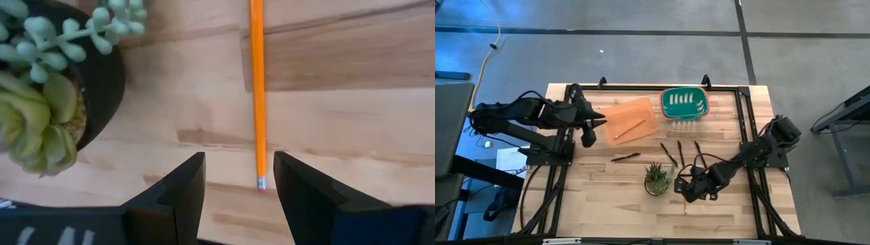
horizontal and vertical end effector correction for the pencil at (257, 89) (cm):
right by 1.3, up by 2.5
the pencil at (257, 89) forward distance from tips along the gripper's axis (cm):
4.6
